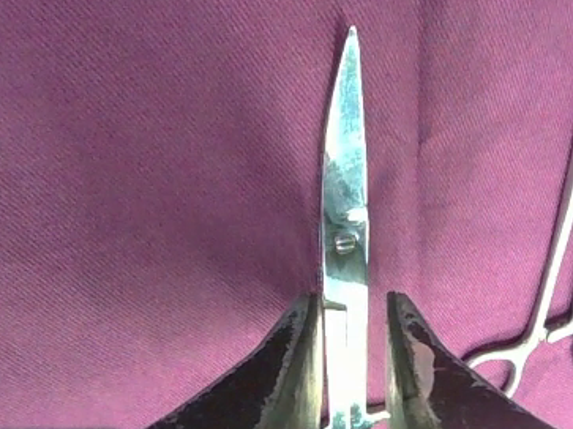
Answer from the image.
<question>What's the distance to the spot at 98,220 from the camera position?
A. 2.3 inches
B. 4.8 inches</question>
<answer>B</answer>
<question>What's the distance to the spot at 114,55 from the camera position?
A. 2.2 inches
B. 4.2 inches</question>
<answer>B</answer>
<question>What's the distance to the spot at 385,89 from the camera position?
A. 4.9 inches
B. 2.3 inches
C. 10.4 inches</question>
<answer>A</answer>
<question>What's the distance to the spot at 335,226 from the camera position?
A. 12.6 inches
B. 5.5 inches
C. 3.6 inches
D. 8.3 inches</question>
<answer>B</answer>
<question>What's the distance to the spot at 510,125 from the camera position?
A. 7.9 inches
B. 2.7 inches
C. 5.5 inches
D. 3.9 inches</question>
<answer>C</answer>
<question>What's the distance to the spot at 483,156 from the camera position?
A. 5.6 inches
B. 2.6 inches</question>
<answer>A</answer>
